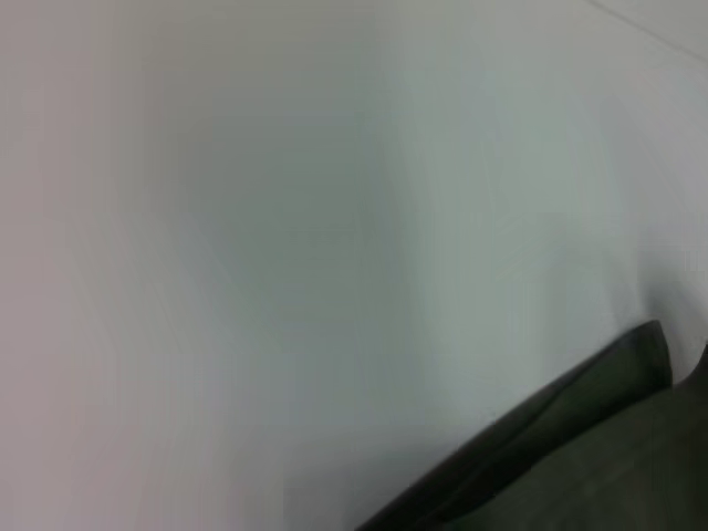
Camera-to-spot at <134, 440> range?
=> 6.3 in
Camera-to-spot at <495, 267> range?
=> 10.5 in
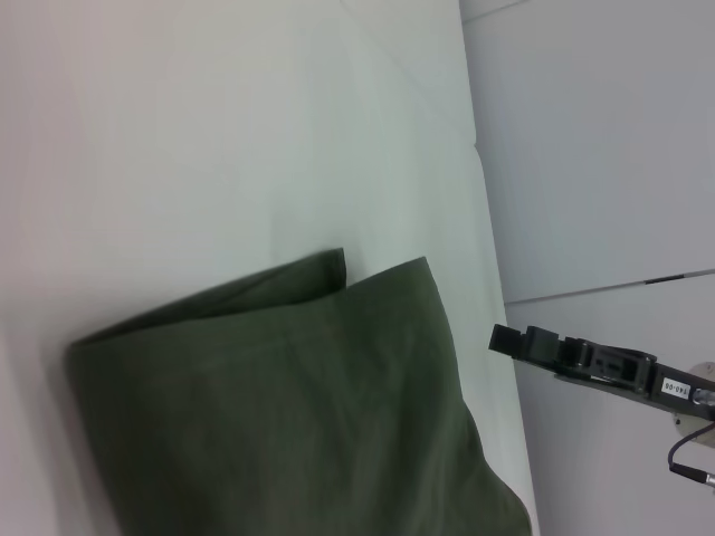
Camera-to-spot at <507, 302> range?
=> 32.7 in
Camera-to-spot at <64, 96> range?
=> 9.4 in
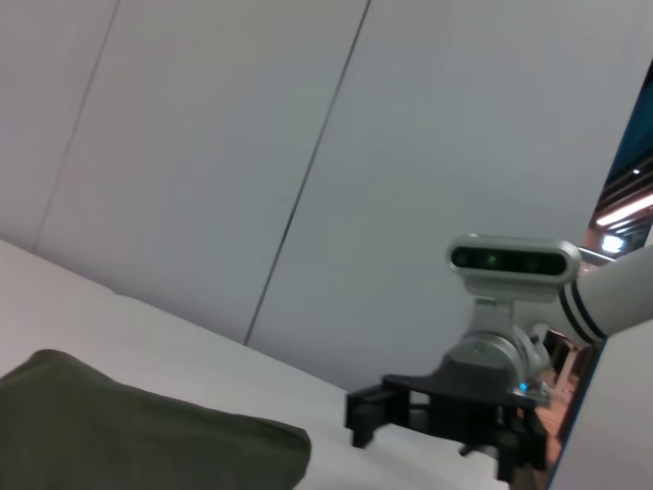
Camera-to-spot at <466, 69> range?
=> 33.0 in
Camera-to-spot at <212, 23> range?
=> 35.7 in
